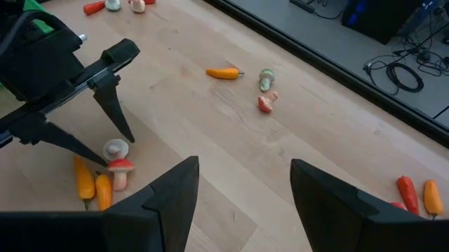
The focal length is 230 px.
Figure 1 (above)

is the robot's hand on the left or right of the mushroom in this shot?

right

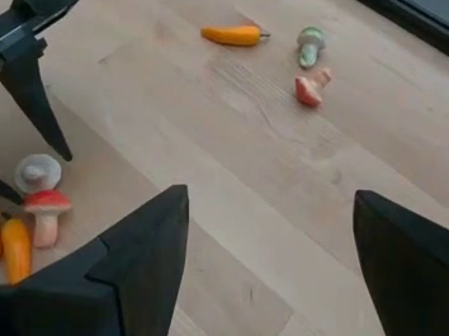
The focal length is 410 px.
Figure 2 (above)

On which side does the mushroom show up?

left

